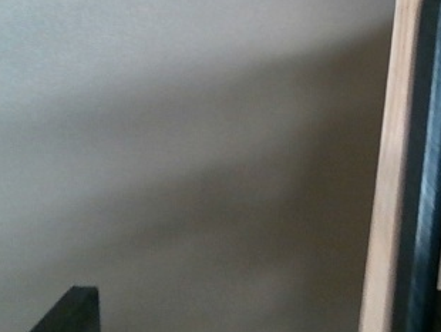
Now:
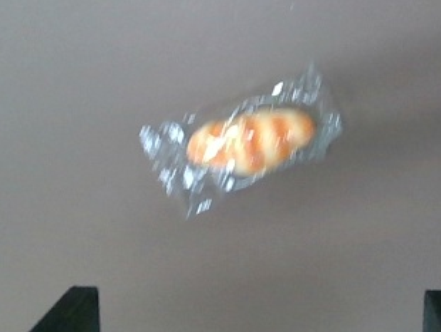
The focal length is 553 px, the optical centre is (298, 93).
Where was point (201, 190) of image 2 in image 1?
out of view
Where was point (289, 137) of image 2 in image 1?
out of view
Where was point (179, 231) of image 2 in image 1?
out of view
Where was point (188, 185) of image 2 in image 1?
out of view
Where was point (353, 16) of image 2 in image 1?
out of view
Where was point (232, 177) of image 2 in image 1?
out of view
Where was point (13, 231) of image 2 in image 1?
out of view
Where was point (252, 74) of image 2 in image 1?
out of view
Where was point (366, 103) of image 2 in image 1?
out of view
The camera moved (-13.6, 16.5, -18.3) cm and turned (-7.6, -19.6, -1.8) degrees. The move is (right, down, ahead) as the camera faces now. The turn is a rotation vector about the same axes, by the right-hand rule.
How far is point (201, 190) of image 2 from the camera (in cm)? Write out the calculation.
Match in image 1: out of view, so can't triangulate
Depth by eye ≈ 59.5 cm
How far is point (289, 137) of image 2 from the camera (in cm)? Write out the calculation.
Match in image 1: out of view, so can't triangulate
Depth by eye ≈ 57.3 cm
